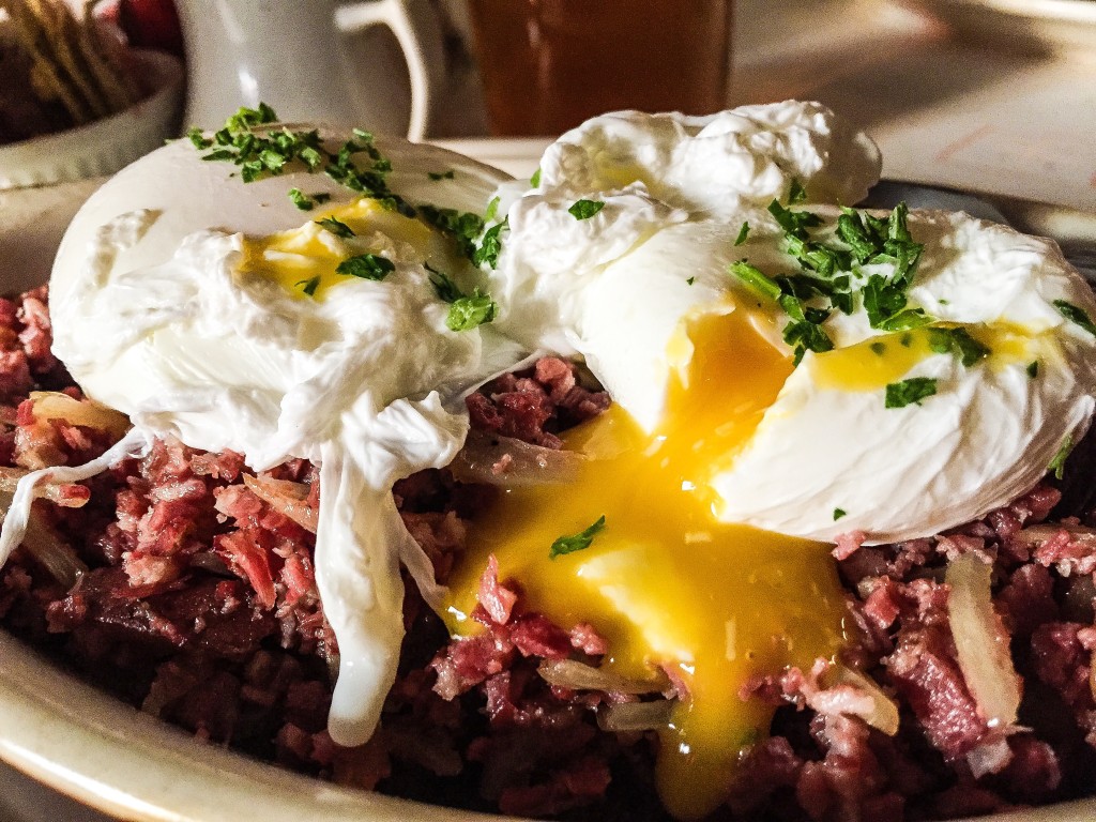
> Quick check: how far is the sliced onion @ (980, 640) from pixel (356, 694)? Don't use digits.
eighty-three millimetres
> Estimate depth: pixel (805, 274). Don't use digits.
one hundred eighty-eight millimetres
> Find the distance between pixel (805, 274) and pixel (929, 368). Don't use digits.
twenty-four millimetres
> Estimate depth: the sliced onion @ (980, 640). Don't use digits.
one hundred seventy-four millimetres
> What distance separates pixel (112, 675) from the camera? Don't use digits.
one hundred eighty-two millimetres
